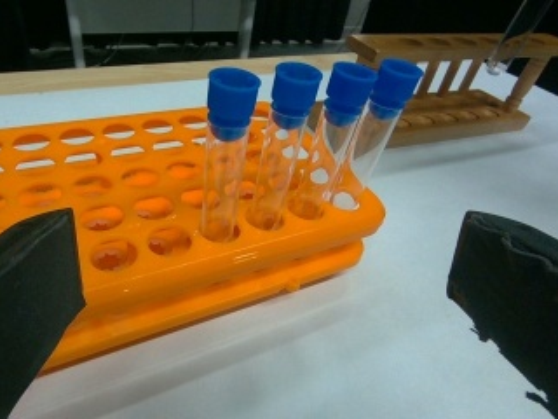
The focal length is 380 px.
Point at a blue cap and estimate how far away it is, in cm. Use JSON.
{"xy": [234, 82], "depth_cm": 11.8}
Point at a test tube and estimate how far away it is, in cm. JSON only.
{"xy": [297, 82], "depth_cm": 12.3}
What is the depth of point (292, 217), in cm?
17.5
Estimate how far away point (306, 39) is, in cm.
249.0
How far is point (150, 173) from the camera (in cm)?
19.0
